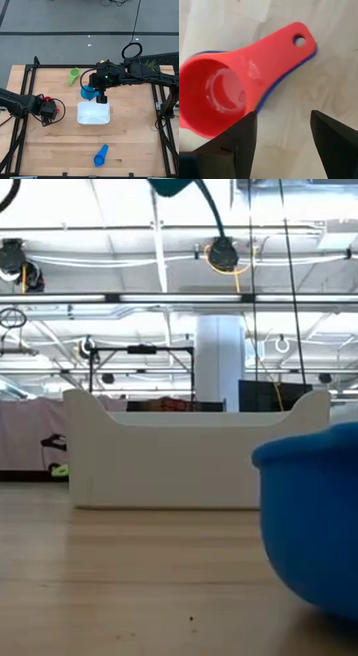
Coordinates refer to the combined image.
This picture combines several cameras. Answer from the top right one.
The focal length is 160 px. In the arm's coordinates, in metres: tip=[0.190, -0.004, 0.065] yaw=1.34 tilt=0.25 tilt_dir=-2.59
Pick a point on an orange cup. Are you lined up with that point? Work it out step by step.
Orange cup: pixel (216, 94)
Going straight down, the gripper lands at: (291, 96)
Gap right in the picture ≈ -0.078 m
Gap up in the picture ≈ 0.004 m
Picture right, in the arm's axes = (cos(yaw), sin(yaw)) = (cos(1.34), sin(1.34)) = (0.229, 0.973)
Picture up, in the arm's axes = (-sin(yaw), cos(yaw)) = (-0.973, 0.229)
Move = gap right × picture right + gap up × picture up = -0.078 × (0.229, 0.973) + 0.004 × (-0.973, 0.229) = (-0.022, -0.075) m
Goal = tip + move = (0.190, -0.004) + (-0.022, -0.075) = (0.168, -0.079) m
Distance to move = √((-0.022)² + (-0.075)²) = 0.078 m
Lined up (within 0.02 m)? 0.078 ≥ 0.02, so no
